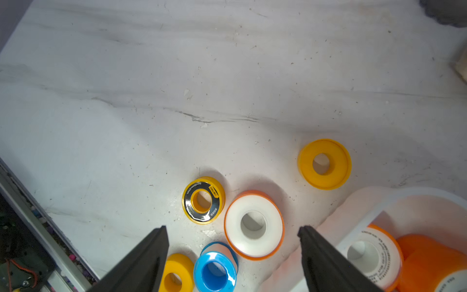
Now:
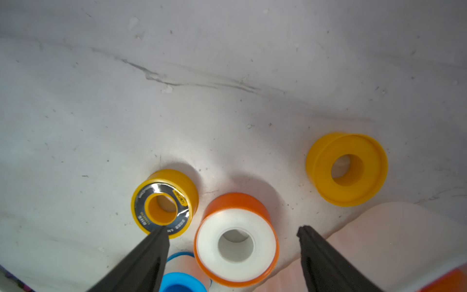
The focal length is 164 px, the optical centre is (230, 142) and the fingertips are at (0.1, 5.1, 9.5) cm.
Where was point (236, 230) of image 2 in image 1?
[253, 215]
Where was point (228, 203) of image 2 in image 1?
[245, 193]
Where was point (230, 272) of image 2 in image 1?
[251, 248]
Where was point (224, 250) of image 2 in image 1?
[245, 232]
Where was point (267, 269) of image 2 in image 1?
[278, 243]
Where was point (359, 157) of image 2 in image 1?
[329, 154]
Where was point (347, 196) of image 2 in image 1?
[328, 182]
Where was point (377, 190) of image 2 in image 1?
[348, 176]
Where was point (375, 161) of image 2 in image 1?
[342, 156]
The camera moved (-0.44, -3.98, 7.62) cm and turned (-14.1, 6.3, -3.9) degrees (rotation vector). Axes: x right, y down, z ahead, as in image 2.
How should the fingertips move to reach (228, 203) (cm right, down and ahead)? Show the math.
Match in image 1: (245, 193)
Lens distortion: small
Corrected for the turn = (245, 193) rotated by (14.1, -6.3, 3.9) degrees = (225, 151)
Shift in y = 151 - 203 = -52 px
Pixels from centre = 151 - 142 = 9 px
Depth = (focal length · move down - pixels from centre · move ahead) / shift = (164 · (-3.98) - 9 · 7.62) / (-52) = (-652.72 - 68.58) / (-52) = -721.3 / (-52) = 13.9 cm
Right of the camera ≈ -0.2 cm
Down from the camera ≈ 4.8 cm
Offset = (right, down, depth) - fingertips = (-0.2, 4.8, 13.9) - (0.1, 5.1, 9.5) = (-0.3, -0.3, 4.4) cm
Between the fingers? no
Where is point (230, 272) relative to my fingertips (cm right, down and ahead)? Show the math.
Match in image 1: (251, 248)
Lens distortion: small
Corrected for the turn = (251, 248) rotated by (14.1, -6.3, 3.9) degrees = (226, 198)
Shift in y = 198 - 272 = -74 px
Pixels from centre = 198 - 142 = 56 px
Depth = (focal length · move down - pixels from centre · move ahead) / shift = (164 · (-3.98) - 56 · 7.62) / (-74) = (-652.72 - 426.72) / (-74) = -1079.44 / (-74) = 14.6 cm
Right of the camera ≈ 0.0 cm
Down from the camera ≈ 10.8 cm
Offset = (right, down, depth) - fingertips = (0.0, 10.8, 14.6) - (0.1, 5.1, 9.5) = (-0.1, 5.7, 5.1) cm
Between the fingers? no
